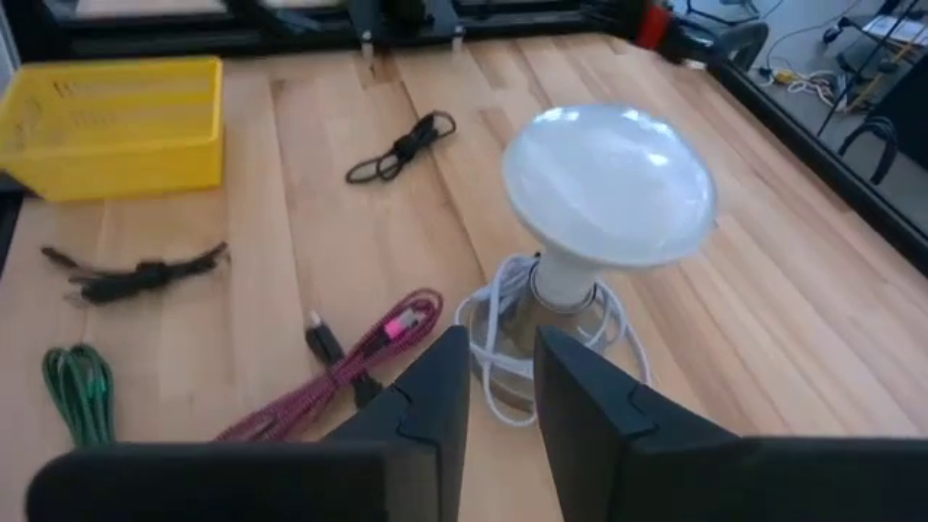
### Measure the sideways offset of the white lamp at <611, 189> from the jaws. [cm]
5.0 centimetres to the right

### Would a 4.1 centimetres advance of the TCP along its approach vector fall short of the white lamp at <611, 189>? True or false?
True

